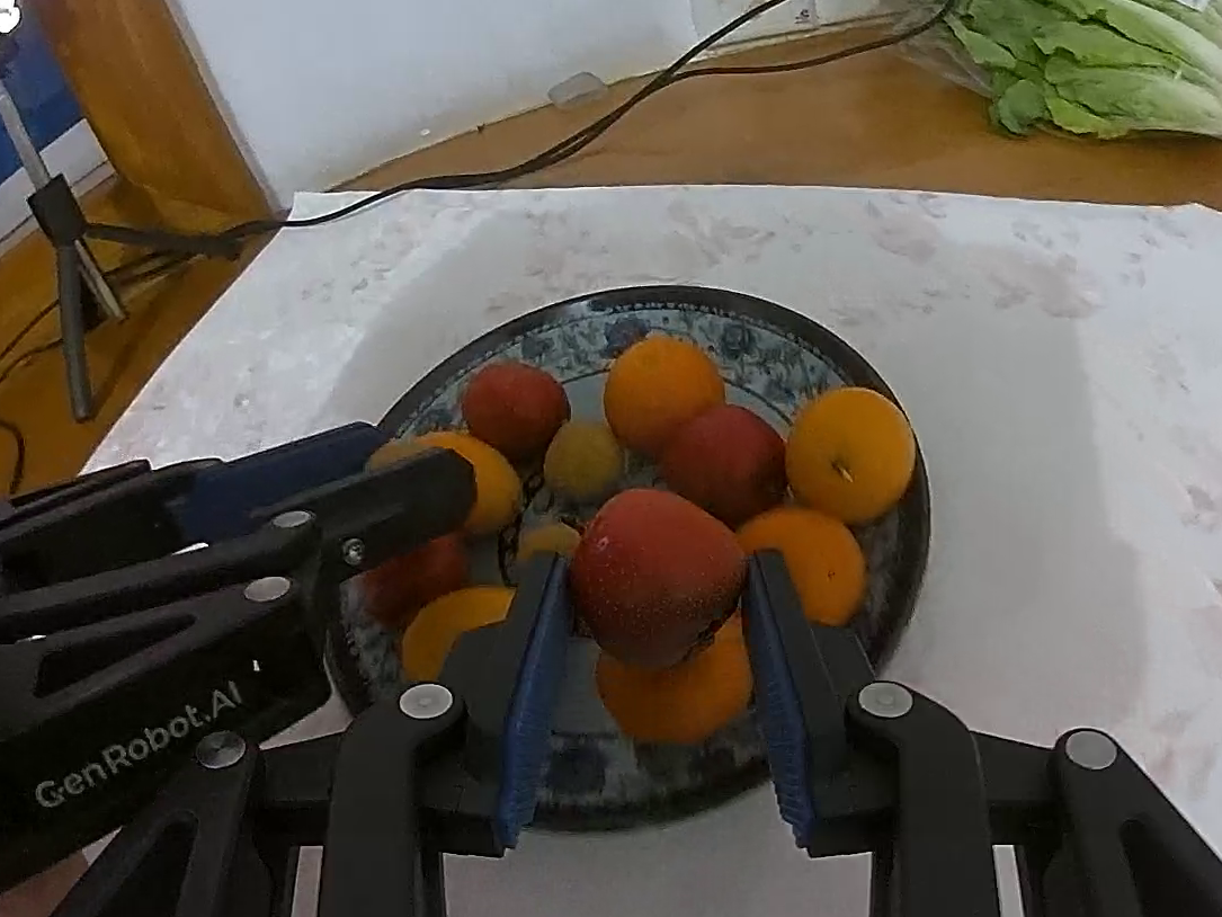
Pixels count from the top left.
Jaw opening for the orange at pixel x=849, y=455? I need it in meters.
0.031 m.
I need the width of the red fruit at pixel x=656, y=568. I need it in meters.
0.028 m.
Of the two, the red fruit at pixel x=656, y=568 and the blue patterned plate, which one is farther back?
The blue patterned plate.
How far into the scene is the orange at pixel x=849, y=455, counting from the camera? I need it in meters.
0.153 m.
